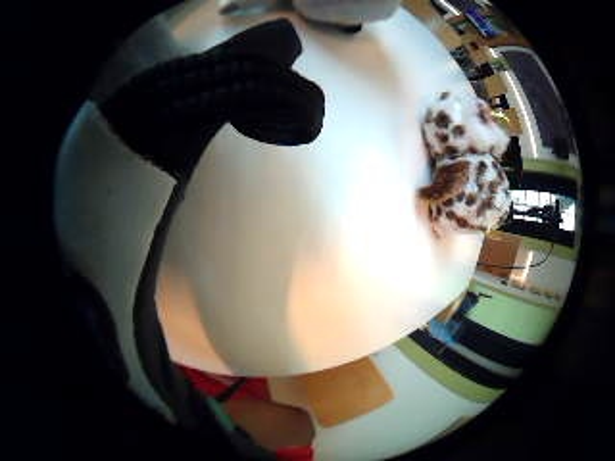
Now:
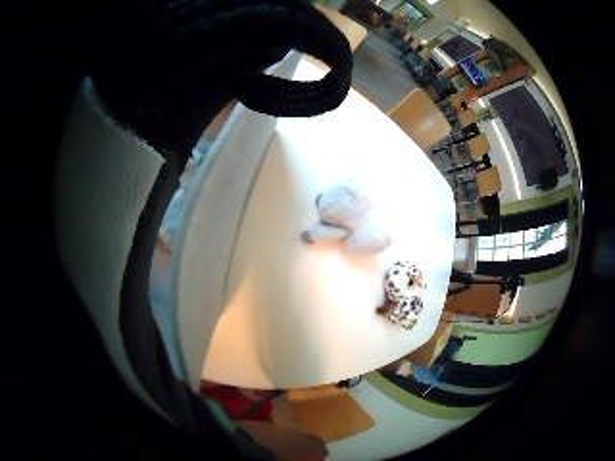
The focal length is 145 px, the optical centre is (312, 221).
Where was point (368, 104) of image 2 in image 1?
out of view
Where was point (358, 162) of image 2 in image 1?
out of view
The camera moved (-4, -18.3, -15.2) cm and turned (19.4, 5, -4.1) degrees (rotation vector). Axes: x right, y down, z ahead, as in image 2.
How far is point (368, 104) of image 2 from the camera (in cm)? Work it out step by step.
Same point in image 1: out of view, so can't triangulate
Depth ~ 34.4 cm
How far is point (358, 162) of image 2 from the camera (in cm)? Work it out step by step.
Same point in image 1: out of view, so can't triangulate
Depth ~ 30.0 cm
